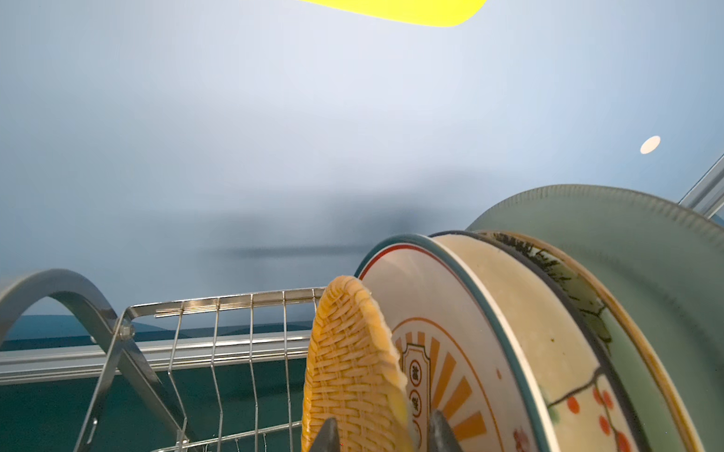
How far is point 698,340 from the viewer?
0.10 m

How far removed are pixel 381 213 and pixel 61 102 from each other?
0.30 meters

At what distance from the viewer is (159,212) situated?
349 mm

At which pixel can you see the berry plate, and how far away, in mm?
(565,375), 84 mm

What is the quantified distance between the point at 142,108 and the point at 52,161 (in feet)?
0.32

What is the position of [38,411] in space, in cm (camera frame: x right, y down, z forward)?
(-45.1, 24.1, 44.9)

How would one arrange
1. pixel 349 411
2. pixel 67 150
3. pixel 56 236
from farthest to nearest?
pixel 56 236 > pixel 67 150 > pixel 349 411

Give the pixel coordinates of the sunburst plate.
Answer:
(463,364)

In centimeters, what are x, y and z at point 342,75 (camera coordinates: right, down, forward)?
(-1.6, -12.2, 28.6)

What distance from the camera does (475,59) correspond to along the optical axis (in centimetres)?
29.3

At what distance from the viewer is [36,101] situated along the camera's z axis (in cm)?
27.0

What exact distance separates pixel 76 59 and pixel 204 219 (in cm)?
15.7

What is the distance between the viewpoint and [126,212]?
0.34m

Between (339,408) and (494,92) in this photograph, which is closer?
(339,408)

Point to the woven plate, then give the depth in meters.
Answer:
[356, 375], 0.124 meters

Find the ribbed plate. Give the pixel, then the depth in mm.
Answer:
(690, 302), 100 mm

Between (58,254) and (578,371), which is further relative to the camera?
(58,254)

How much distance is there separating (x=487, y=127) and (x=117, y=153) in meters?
0.36

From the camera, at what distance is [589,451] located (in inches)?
2.94

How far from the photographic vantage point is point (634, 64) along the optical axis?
1.045 feet

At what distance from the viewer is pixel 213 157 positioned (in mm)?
319
